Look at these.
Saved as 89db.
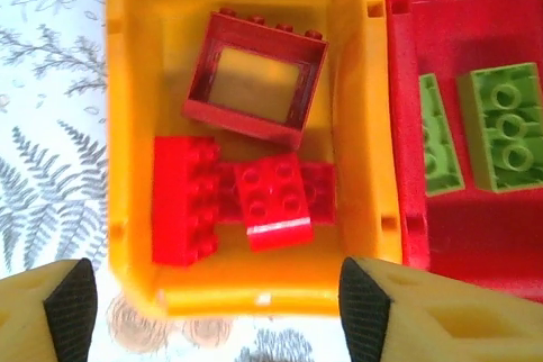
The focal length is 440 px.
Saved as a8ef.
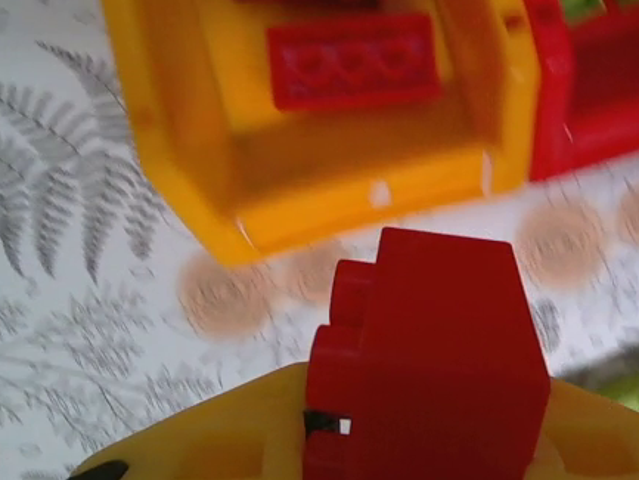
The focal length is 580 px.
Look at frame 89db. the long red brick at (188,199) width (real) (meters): 0.04
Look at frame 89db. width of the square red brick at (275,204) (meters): 0.03
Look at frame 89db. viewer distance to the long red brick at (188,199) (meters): 0.21
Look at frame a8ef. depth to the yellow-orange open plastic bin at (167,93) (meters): 0.17
